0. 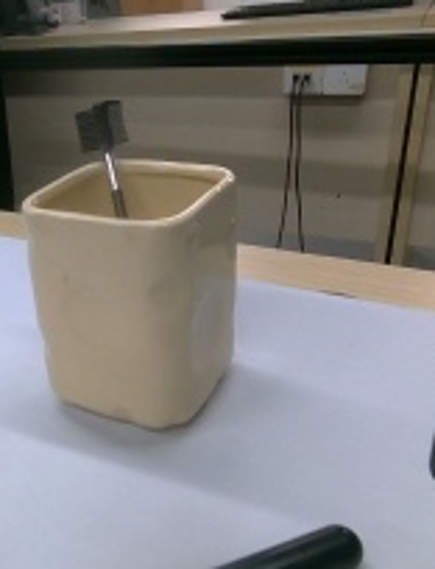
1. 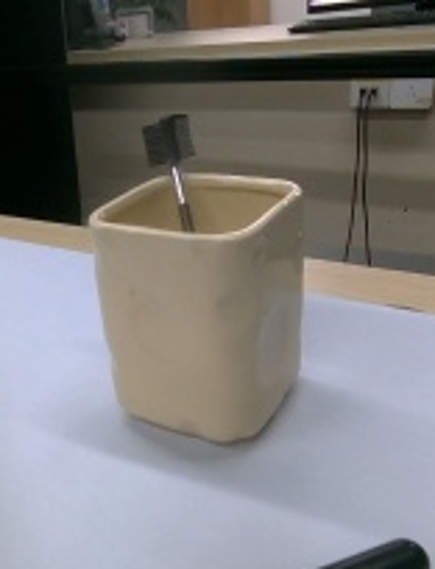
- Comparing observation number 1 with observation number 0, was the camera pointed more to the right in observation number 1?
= no
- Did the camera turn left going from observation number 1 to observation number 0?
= no
